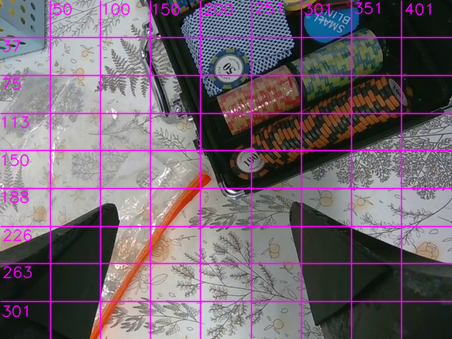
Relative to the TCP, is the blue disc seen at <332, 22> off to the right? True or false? True
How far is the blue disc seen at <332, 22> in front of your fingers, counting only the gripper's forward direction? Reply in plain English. Close to 8.5 inches.
